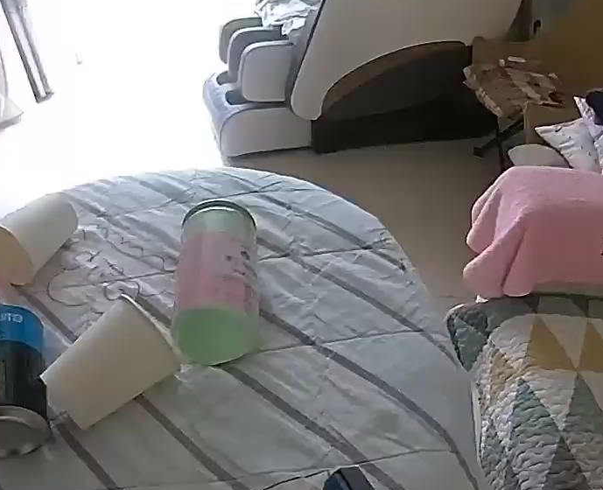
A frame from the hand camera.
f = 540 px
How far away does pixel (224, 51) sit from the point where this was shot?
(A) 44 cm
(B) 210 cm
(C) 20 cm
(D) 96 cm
(B)

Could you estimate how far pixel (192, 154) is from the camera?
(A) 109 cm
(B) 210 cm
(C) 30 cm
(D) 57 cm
(B)

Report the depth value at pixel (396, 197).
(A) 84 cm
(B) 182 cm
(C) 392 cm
(B)

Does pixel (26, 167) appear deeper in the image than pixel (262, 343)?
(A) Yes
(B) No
(A)

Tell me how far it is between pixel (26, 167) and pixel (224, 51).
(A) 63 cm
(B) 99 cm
(B)

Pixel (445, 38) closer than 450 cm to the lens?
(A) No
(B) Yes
(B)

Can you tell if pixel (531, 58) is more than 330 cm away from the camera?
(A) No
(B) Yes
(A)

